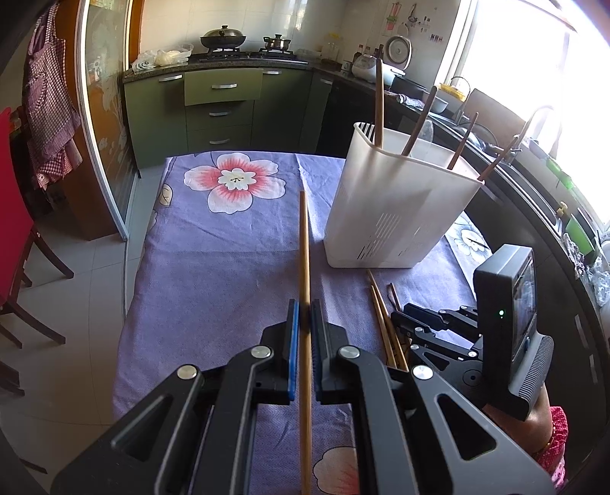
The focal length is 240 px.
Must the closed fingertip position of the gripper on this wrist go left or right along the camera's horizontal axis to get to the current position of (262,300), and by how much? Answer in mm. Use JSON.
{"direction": "left", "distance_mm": 41}

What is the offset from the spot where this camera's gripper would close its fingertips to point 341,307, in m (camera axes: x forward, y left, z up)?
(0.113, -0.041, -0.027)

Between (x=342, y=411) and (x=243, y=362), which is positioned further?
(x=342, y=411)

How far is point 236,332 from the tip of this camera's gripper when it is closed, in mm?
108

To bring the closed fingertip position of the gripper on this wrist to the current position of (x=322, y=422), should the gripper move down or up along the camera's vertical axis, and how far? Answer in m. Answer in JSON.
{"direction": "down", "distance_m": 0.116}

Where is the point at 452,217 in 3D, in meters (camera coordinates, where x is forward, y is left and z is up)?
(0.217, -0.163, 0.035)

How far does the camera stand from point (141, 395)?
14.2cm

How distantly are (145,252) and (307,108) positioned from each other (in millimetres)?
1623

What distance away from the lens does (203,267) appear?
243 mm

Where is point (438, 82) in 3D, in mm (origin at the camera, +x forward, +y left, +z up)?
(1033, -876, 1082)

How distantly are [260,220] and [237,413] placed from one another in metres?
0.270

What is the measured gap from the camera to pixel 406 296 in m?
0.268

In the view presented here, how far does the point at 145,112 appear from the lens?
102.3cm

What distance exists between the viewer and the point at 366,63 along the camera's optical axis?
3.404ft

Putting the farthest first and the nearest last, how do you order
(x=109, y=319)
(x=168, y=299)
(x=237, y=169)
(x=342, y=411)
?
(x=109, y=319), (x=237, y=169), (x=168, y=299), (x=342, y=411)

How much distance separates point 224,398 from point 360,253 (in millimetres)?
220

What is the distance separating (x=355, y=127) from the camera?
0.597ft

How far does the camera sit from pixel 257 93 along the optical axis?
3.941 feet

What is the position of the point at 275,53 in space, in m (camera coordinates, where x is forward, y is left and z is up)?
(1.259, 0.205, 1.440)

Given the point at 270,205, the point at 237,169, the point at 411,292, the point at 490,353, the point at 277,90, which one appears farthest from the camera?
the point at 277,90

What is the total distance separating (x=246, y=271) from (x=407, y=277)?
0.203 meters

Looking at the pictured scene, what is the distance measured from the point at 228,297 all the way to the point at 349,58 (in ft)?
6.965

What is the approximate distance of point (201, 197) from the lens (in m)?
0.315

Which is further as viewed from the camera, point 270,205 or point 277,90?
point 277,90

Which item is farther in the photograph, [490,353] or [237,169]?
[237,169]

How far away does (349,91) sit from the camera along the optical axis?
105.4cm

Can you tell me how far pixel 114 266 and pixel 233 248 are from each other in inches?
43.53
